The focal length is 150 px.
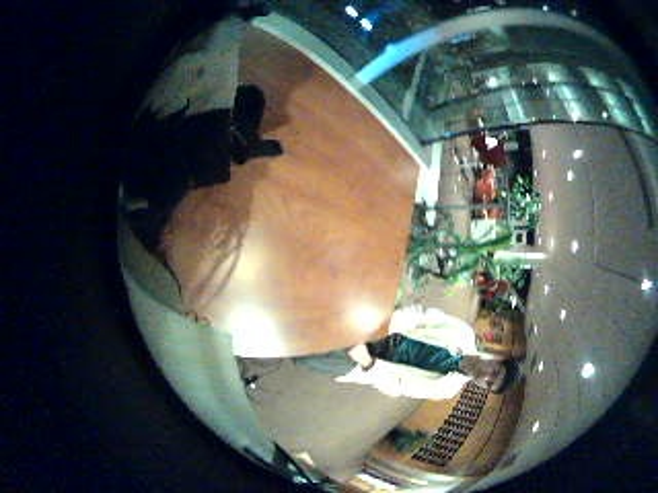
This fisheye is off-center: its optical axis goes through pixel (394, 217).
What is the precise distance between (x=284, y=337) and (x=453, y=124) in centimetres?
124.3

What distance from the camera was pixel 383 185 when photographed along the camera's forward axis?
426 mm

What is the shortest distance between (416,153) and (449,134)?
0.275 meters

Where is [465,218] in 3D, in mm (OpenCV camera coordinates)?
(1884, 46, 3885)

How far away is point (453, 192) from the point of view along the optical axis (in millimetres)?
3229

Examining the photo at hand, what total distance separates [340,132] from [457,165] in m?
3.680

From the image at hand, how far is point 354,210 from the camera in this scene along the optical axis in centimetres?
35.0

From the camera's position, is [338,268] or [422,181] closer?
[338,268]

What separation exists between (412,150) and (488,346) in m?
7.441

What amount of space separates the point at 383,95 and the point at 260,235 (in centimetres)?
92.9

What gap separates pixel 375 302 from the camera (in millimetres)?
390

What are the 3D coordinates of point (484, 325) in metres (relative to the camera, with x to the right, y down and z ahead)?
(3.818, 4.644, 5.126)

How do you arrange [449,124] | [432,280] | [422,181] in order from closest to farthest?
1. [449,124]
2. [422,181]
3. [432,280]

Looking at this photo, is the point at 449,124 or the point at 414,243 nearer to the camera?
the point at 414,243

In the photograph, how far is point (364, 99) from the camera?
68.6 cm

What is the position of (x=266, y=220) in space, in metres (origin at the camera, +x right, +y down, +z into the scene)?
(-0.210, 0.006, 0.206)

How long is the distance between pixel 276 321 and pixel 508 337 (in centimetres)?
767.9

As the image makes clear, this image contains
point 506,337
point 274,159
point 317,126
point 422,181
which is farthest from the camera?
point 506,337

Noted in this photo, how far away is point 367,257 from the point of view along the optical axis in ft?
1.230

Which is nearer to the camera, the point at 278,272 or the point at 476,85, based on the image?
the point at 278,272

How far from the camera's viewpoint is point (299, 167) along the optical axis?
0.817 feet

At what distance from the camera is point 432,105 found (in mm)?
782

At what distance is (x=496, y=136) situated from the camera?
411.2cm
